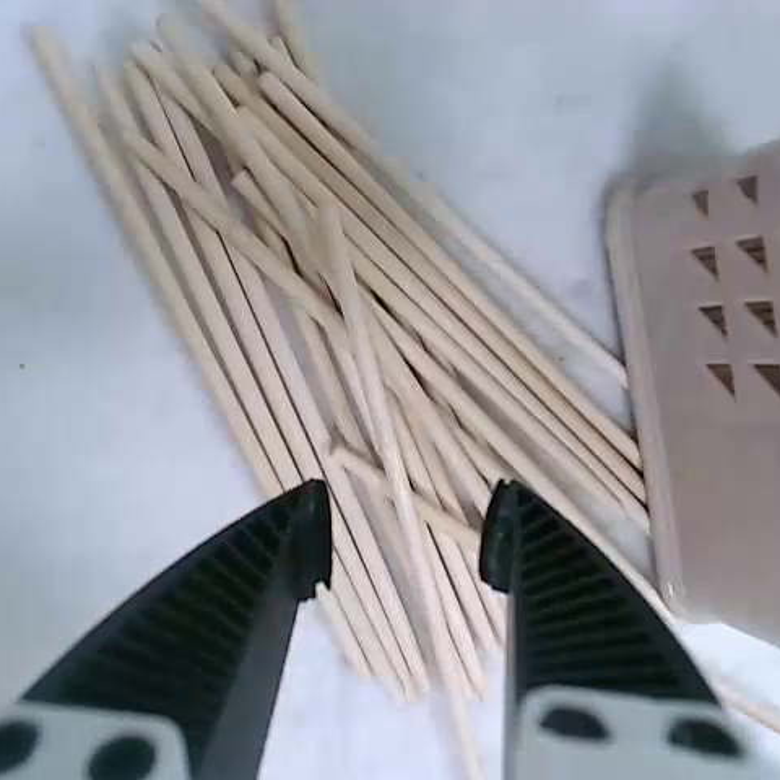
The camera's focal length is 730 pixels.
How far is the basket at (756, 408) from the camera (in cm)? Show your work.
Actual size ≈ 13.0 cm
Opposite edges: (741, 156), (741, 631)
Size in pixels = 631 − 156 = 475 px
Distance from the camera = focal length × actual size ÷ size in pixels = 730 × 13.0 ÷ 475 = 20.0 cm
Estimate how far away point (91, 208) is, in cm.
19.5
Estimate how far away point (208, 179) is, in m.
0.203
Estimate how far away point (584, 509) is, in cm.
23.3
